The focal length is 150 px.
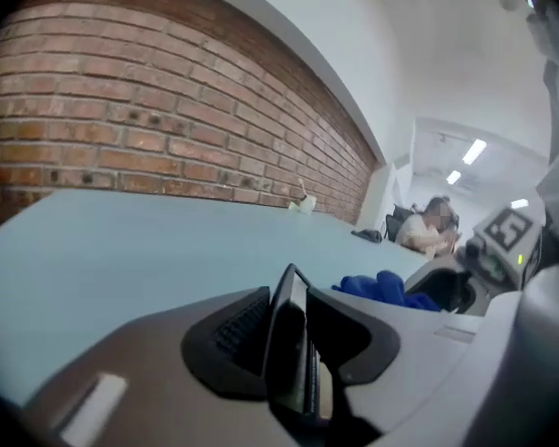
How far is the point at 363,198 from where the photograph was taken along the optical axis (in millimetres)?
1586

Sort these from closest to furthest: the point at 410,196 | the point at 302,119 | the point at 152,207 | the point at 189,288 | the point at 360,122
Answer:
1. the point at 189,288
2. the point at 152,207
3. the point at 302,119
4. the point at 360,122
5. the point at 410,196

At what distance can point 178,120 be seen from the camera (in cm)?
33.9

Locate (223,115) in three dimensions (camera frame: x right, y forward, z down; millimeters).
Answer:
(-186, 416, -351)

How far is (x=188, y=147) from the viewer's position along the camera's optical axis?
1.284 feet

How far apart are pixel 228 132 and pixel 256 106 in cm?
15.2

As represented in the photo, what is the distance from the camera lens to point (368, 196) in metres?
1.575

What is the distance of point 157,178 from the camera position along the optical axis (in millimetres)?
366

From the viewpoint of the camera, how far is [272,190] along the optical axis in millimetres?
677

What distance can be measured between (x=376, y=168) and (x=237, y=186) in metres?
1.701

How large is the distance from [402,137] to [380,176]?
21.50 inches

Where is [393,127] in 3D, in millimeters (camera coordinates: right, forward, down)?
(1058, 1049, -896)

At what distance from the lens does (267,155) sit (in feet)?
1.935

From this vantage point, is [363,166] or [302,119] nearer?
[302,119]

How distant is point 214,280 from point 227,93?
546mm

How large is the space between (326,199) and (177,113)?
94.7cm

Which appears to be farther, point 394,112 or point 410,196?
point 410,196

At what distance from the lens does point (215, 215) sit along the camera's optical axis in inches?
15.19

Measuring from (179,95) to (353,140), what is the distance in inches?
45.37

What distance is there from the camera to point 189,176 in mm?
428

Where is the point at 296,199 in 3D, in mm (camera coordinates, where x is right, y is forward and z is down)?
(89, 807, -130)

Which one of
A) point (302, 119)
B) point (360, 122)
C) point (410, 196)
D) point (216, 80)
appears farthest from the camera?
point (410, 196)

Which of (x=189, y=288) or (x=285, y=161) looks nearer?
(x=189, y=288)
